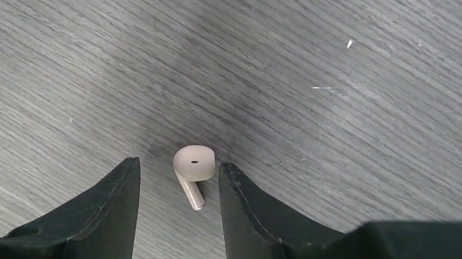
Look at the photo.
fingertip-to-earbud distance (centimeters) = 0.9
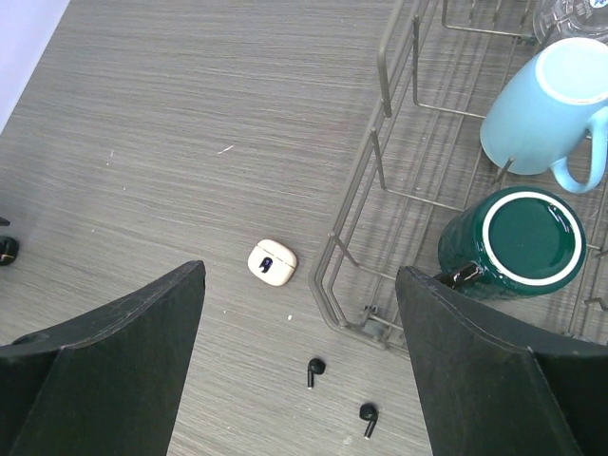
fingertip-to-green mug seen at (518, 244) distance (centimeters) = 19.6
